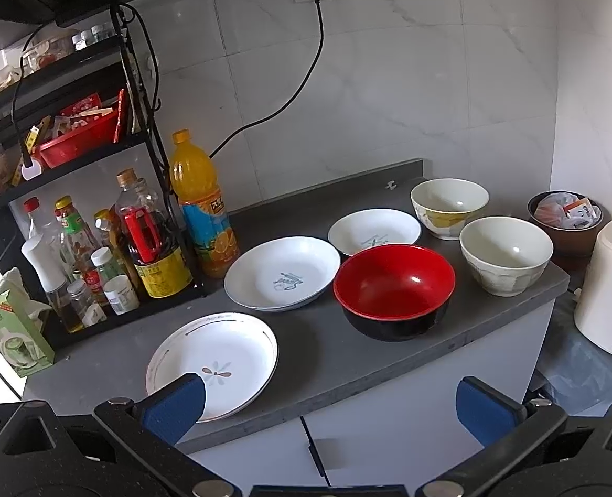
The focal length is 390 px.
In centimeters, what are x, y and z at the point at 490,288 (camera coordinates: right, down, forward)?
(28.9, 5.8, 56.1)

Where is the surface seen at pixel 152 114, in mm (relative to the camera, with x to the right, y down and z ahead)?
(-304, -269, 699)

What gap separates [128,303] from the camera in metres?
0.701

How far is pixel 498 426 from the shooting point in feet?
0.293

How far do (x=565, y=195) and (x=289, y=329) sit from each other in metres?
0.945

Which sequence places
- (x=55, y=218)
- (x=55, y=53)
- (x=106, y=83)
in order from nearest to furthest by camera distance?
(x=55, y=53) < (x=106, y=83) < (x=55, y=218)

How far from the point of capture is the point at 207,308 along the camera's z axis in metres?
0.689

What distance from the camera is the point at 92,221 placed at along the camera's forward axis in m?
0.789

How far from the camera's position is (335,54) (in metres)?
0.801

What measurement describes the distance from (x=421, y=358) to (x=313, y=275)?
257mm

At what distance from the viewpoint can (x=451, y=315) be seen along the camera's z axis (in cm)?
55.9

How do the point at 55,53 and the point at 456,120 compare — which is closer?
the point at 55,53

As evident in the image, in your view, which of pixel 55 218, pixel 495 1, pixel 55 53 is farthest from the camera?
pixel 495 1

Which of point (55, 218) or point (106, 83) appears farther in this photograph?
point (55, 218)

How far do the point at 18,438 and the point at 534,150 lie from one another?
1371mm

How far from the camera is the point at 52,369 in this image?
24.36 inches

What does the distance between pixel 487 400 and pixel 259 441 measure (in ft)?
1.620

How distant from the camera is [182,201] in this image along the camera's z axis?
680 mm

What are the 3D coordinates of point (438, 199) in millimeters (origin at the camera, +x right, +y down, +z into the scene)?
(279, -108, 789)

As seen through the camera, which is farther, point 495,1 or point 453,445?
point 495,1

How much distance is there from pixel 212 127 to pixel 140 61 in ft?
0.723

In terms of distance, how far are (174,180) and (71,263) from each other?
27.6 cm

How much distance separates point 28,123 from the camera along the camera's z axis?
631 millimetres
